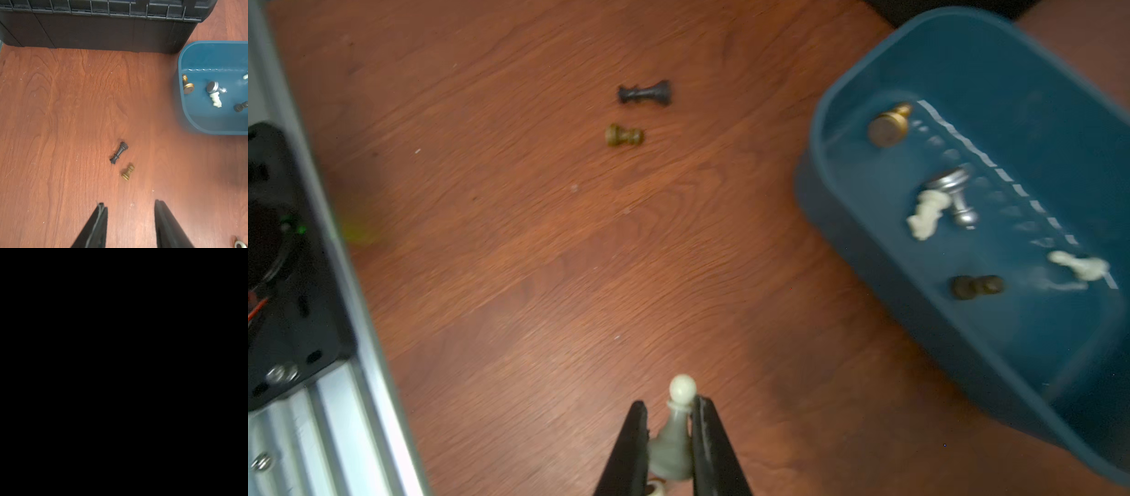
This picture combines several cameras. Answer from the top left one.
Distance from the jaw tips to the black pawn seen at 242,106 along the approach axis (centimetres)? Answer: 21.3 cm
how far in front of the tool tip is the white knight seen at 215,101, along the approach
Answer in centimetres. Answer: 22.4 cm
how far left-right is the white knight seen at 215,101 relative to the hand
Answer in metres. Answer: 0.178 m to the right
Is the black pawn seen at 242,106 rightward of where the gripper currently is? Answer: yep
